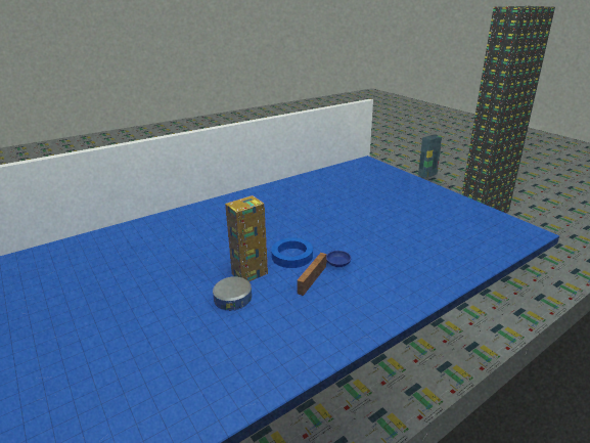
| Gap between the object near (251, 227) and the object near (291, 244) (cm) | 4 cm |
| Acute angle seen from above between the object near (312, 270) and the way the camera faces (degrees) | 29° |
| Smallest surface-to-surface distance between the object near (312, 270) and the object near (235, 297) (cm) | 10 cm |
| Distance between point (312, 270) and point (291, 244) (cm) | 17 cm |
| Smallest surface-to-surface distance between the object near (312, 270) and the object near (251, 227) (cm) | 10 cm |
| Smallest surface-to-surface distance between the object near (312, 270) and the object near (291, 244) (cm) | 3 cm |
